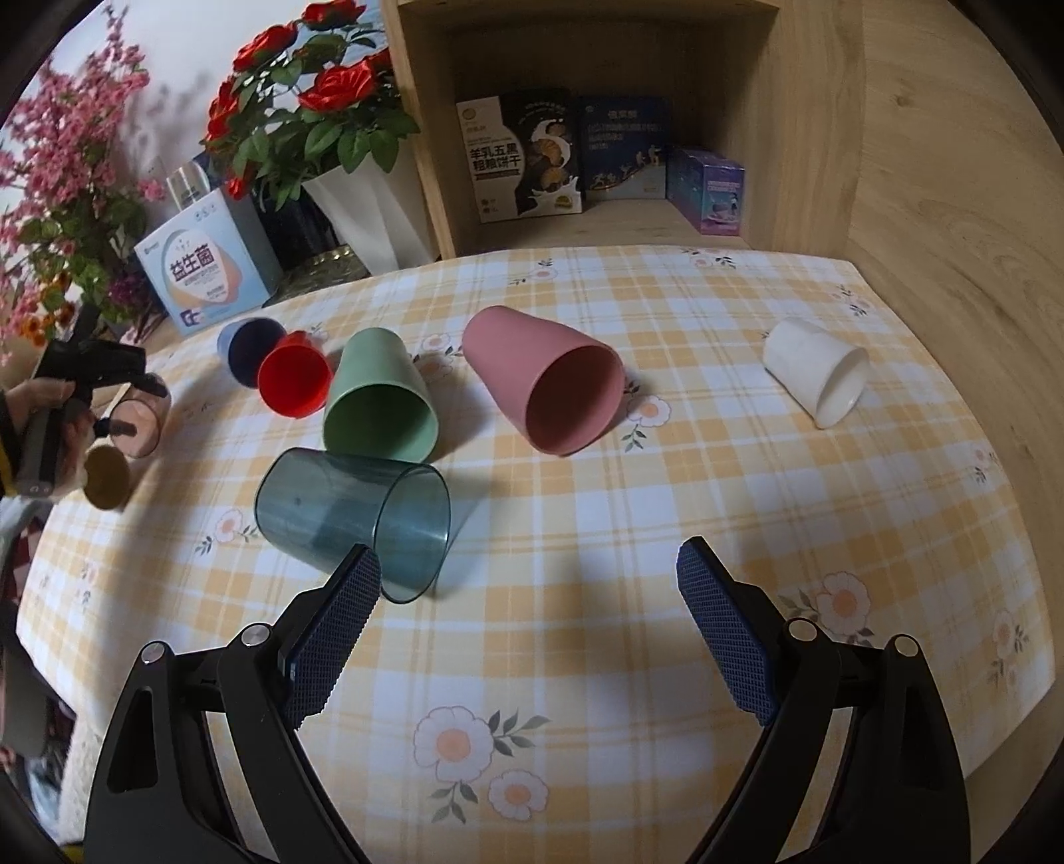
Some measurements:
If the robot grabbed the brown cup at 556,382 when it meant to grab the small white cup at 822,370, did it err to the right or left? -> Left.
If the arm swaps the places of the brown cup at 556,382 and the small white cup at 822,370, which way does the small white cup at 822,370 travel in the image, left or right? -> Left.
